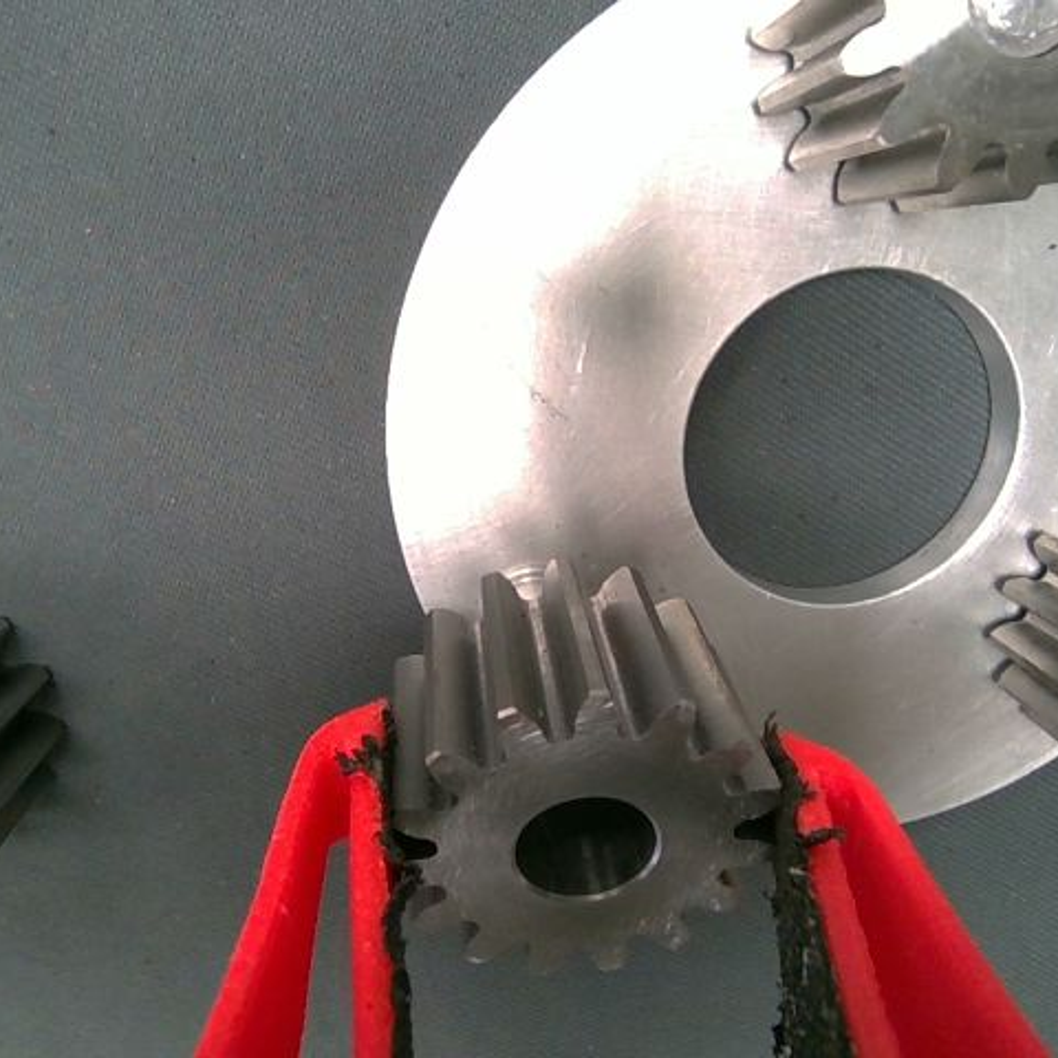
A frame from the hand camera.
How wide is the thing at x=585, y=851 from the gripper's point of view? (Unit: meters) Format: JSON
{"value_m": 0.038}
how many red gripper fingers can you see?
two
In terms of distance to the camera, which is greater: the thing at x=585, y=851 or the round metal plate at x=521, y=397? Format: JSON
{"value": "round metal plate"}
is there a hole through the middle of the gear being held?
yes, a round one
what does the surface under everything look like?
dark grey and lightly textured
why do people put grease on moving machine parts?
it cuts down friction so the parts wear out more slowly.
